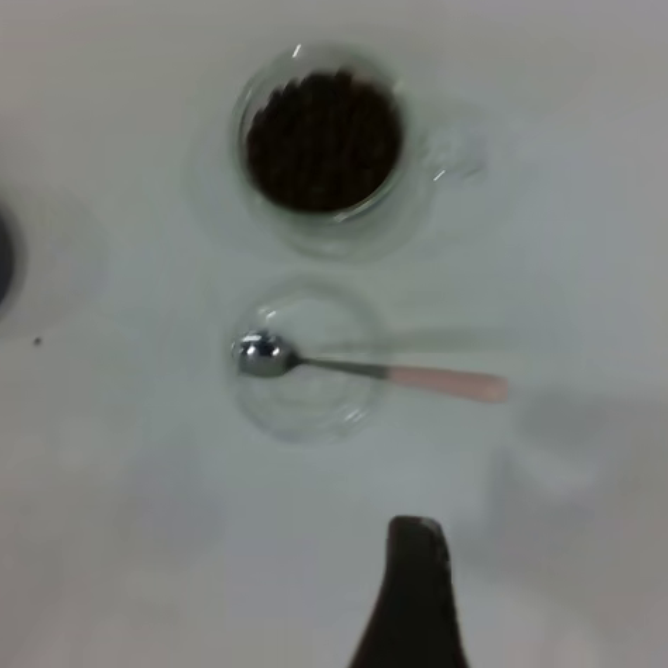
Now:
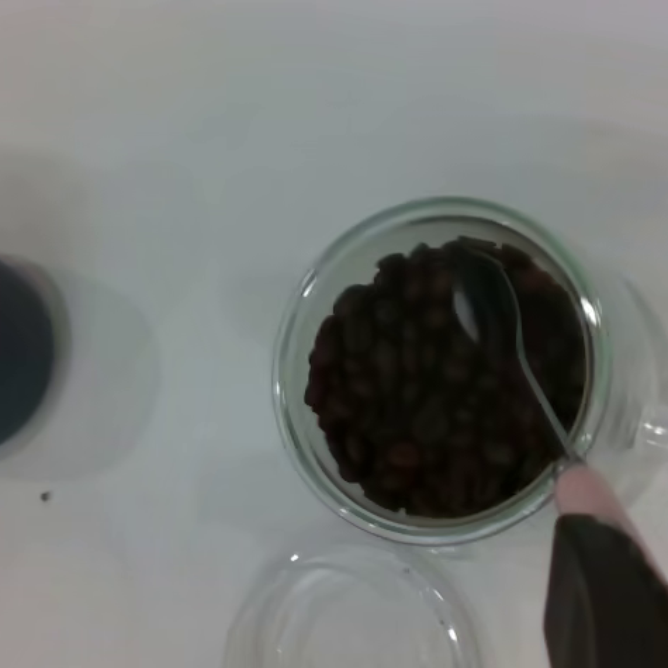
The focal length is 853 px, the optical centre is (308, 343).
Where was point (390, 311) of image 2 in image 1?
[286, 111]
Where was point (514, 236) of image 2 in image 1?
[344, 54]
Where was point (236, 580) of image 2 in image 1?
[208, 340]
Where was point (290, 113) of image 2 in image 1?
[150, 31]
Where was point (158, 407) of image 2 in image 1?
[111, 251]
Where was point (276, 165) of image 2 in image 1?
[151, 67]
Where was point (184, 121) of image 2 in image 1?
[68, 52]
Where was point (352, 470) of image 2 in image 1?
[291, 205]
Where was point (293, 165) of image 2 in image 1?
[164, 65]
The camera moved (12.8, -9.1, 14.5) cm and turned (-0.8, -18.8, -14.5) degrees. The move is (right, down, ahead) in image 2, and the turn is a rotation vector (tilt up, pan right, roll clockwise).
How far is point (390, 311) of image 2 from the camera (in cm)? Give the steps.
Same point in image 1: (286, 111)
Lens distortion: small
Corrected for the turn = (286, 111) rotated by (0.8, 18.8, 14.5) degrees = (638, 123)
Disparity in x = 638 - 390 = 248 px
Pixels from centre = 638 - 308 = 330 px
Depth = (focal length * move right - pixels from centre * move ahead) / disparity = (853 * 12.8 - 330 * 14.5) / 248 = (10918.4 - 4785) / 248 = 6133.4 / 248 = 24.7 cm
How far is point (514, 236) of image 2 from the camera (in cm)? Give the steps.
Same point in image 1: (344, 54)
Lens distortion: small
Corrected for the turn = (344, 54) rotated by (0.8, 18.8, 14.5) degrees = (720, 72)
Disparity in x = 720 - 514 = 206 px
Pixels from centre = 720 - 308 = 412 px
Depth = (focal length * move right - pixels from centre * move ahead) / disparity = (853 * 12.8 - 412 * 14.5) / 206 = (10918.4 - 5974) / 206 = 4944.4 / 206 = 24.0 cm
